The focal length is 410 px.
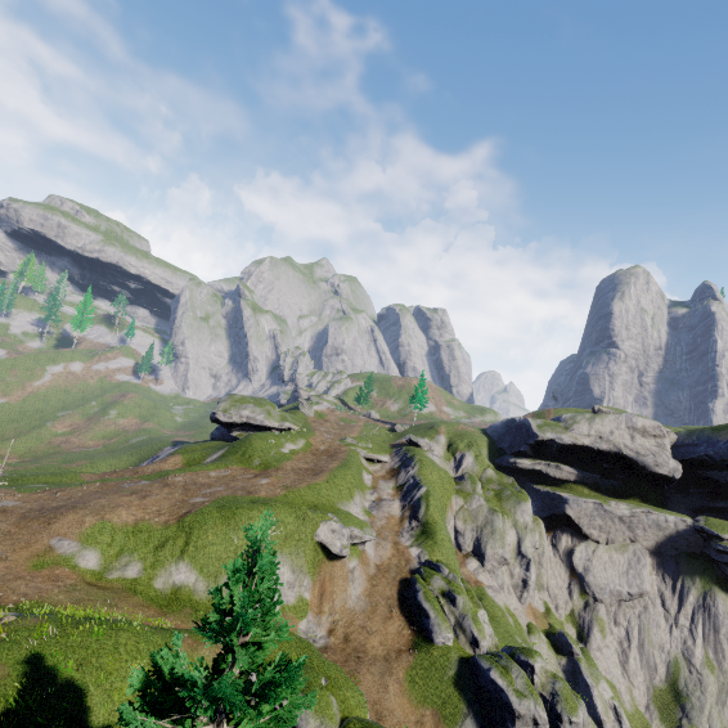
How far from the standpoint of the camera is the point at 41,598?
24.2 m

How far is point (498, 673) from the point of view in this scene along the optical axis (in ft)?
88.1

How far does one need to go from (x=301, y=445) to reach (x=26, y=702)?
41.7 meters

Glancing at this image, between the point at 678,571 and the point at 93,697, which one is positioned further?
the point at 678,571

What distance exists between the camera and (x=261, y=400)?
222 feet

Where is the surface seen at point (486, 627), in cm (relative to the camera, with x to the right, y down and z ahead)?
(1019, 2207, 3349)

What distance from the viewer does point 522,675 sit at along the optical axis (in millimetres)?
26380

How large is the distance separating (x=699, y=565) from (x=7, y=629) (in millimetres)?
70802

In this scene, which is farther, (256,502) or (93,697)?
(256,502)

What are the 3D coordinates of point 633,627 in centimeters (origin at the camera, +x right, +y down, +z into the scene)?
(3369, 3321, 5052)

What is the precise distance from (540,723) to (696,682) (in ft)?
125

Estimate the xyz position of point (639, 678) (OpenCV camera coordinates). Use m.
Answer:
(32.67, 37.55, 47.63)

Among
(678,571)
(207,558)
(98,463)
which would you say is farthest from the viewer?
(98,463)

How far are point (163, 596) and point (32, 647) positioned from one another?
12625 mm

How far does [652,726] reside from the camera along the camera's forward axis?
44243 millimetres

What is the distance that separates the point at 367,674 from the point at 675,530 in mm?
49765

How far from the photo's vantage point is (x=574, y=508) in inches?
2259

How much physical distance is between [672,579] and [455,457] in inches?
1242

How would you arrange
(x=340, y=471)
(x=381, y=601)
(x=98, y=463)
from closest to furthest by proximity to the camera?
(x=381, y=601)
(x=340, y=471)
(x=98, y=463)

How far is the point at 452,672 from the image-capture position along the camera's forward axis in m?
28.8

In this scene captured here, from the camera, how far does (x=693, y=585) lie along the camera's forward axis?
52064 mm

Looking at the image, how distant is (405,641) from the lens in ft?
104
